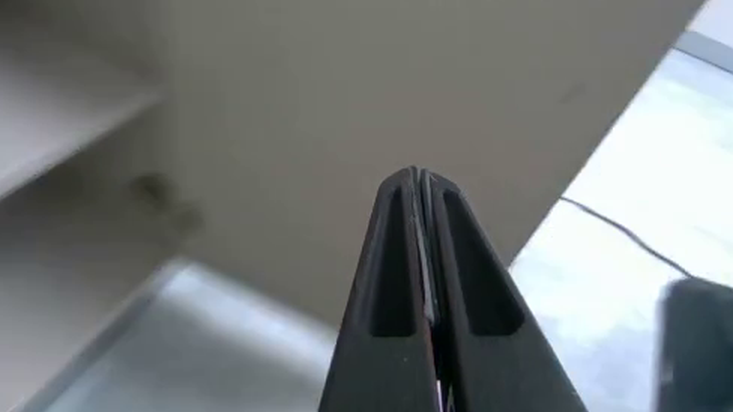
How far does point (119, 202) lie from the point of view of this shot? roughly 66.9 centimetres
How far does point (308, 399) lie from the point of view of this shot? roughly 74.2 centimetres
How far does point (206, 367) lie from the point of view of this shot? roughly 72.5 centimetres
